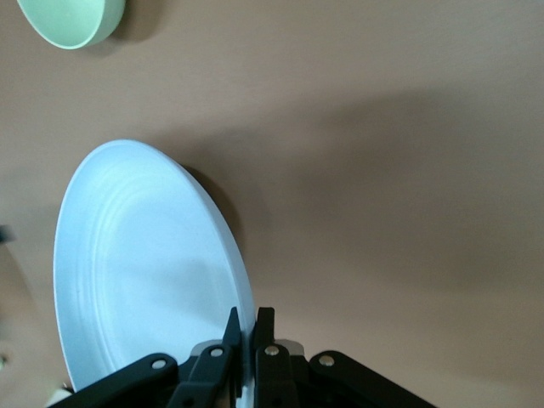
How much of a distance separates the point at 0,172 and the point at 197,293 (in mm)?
579

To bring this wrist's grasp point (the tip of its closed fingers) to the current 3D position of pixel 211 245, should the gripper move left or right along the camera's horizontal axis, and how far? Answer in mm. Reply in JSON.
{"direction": "left", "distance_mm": 25}

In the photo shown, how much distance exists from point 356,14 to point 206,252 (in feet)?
0.801

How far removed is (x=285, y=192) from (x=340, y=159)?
75mm

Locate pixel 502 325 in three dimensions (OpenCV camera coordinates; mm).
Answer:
(234, 123, 334)

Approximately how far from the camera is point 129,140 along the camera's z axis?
0.183m

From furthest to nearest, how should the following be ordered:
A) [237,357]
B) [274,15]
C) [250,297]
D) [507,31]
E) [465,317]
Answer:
1. [465,317]
2. [274,15]
3. [507,31]
4. [250,297]
5. [237,357]

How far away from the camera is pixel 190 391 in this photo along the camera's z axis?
3.52 inches

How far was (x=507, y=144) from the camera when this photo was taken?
0.277m

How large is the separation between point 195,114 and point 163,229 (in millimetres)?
222

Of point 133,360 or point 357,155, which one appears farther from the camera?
point 357,155

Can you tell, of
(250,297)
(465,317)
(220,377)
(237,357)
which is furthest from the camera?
(465,317)

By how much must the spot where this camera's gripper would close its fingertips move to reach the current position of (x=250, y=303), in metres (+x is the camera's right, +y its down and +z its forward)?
(0.000, -0.017, -0.019)

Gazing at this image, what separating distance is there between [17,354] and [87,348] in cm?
79.5

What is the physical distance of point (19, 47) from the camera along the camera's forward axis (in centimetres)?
44.9

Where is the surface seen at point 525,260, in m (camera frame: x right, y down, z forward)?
(0.233, 0.051, 0.302)

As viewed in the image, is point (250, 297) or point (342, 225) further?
point (342, 225)

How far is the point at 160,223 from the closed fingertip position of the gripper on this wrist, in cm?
8.7

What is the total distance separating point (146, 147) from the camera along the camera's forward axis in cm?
17.9

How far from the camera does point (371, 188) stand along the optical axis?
1.108 feet

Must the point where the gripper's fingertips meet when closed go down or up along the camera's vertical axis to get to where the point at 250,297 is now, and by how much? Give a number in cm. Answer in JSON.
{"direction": "up", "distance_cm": 1.9}

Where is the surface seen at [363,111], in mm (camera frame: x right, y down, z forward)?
(85, -90, 314)

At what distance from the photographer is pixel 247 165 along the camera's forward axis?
384 mm

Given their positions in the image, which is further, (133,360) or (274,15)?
(274,15)

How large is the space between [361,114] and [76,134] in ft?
1.286

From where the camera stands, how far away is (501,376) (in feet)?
1.165

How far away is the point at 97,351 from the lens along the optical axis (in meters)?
0.235
